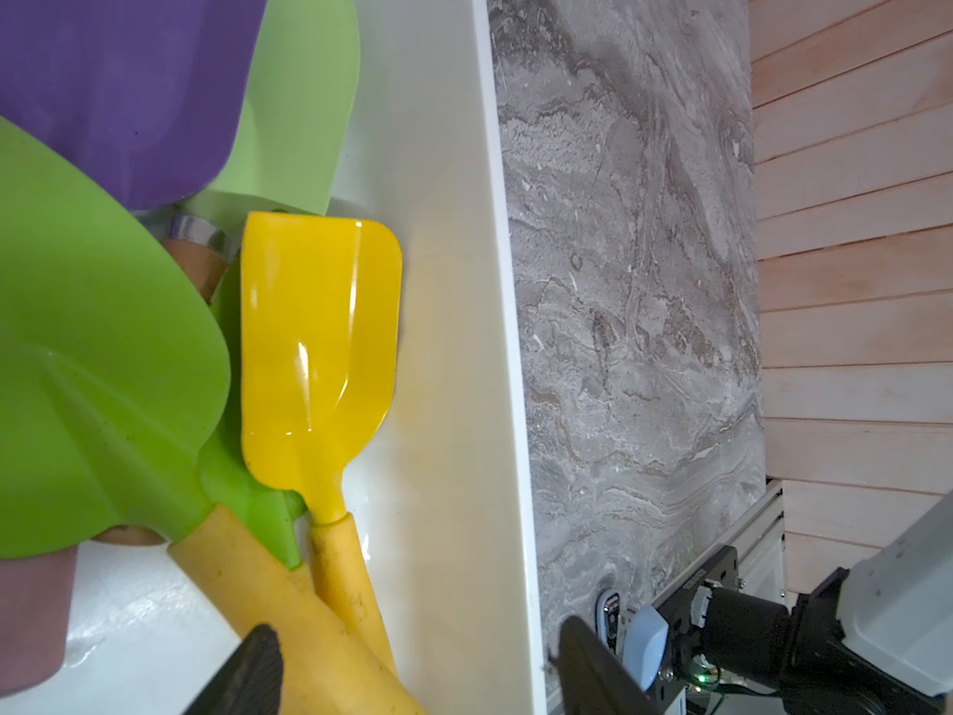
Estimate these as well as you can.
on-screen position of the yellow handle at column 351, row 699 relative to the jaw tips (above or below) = Below
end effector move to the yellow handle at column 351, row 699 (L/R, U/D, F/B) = Left by 1.6 cm / down by 2.1 cm / forward by 0.1 cm
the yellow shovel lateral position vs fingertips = Left by 3.3 cm
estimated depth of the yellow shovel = 14.9 cm
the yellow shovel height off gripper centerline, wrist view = Up by 5.1 cm
